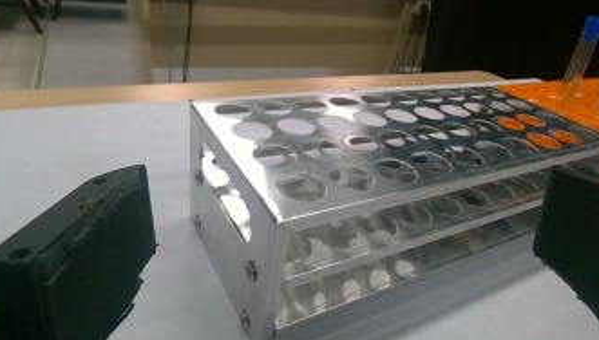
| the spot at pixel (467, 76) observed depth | 70.2 cm |
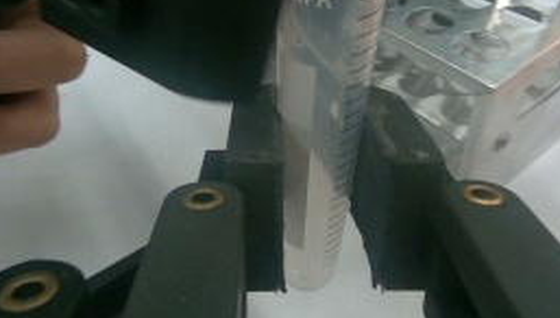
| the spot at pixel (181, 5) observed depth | 6.4 cm |
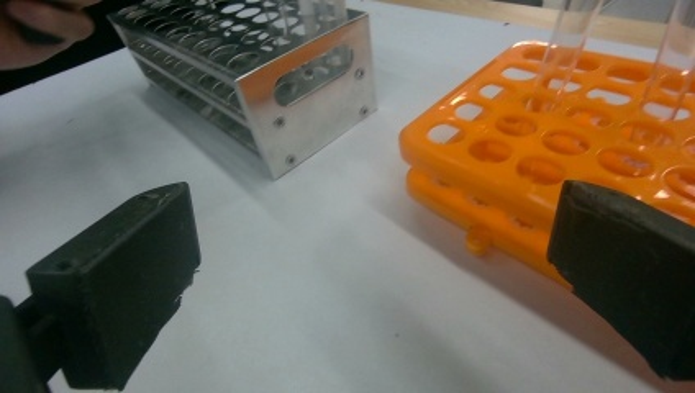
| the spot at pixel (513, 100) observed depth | 17.7 cm |
